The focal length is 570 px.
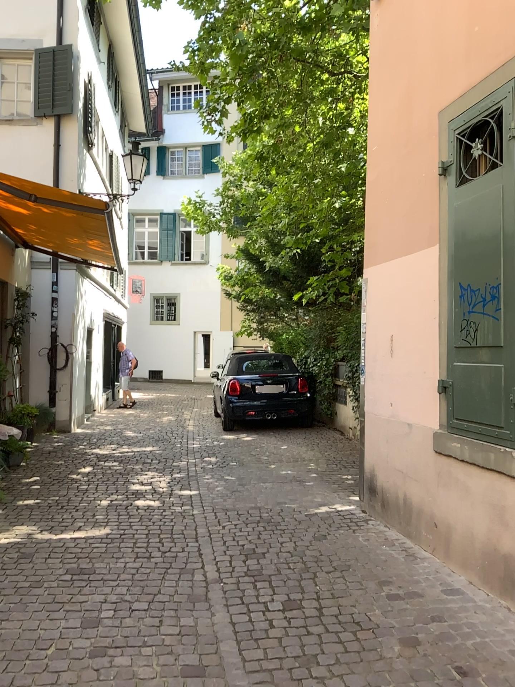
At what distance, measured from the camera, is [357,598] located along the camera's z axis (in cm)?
331

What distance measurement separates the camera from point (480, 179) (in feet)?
11.6

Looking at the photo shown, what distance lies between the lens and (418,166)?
4289 mm

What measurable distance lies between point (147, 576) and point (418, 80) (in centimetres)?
399

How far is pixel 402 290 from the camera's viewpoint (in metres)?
4.52

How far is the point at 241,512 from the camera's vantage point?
4.96 m

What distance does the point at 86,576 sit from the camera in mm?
3533

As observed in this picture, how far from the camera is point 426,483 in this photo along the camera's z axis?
4094mm

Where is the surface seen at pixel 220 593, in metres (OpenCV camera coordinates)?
(-0.23, 1.49, 3.38)

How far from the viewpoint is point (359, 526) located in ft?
15.1

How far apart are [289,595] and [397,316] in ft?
7.58

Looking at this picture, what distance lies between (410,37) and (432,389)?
2.77 meters

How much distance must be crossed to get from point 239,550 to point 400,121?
354cm

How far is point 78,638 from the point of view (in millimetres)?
2801

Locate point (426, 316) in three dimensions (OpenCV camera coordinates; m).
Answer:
(1.21, -0.18, 4.13)

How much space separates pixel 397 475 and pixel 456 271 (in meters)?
1.75

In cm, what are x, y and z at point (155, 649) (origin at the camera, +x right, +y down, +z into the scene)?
(-49, 147, 274)

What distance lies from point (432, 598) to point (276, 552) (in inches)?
45.6
